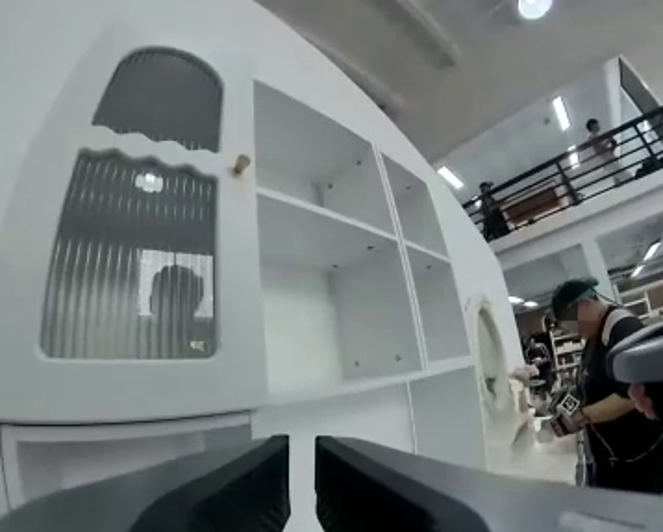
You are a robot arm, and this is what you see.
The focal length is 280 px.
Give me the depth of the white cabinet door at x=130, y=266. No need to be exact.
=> It's about 10 inches away.
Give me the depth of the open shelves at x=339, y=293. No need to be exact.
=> It's about 30 inches away.
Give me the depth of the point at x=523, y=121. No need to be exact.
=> It's about 180 inches away.
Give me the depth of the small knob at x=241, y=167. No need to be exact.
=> It's about 15 inches away.
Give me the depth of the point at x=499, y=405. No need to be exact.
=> It's about 56 inches away.
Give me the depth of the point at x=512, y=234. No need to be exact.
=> It's about 150 inches away.
